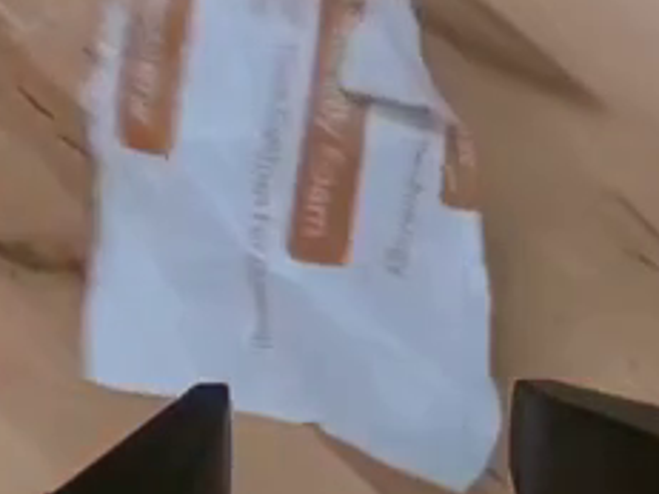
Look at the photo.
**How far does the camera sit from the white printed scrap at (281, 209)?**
Approximately 5.9 inches

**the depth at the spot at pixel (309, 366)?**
Approximately 6.6 inches

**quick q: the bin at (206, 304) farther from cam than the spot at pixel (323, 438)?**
I can't spot any bin.

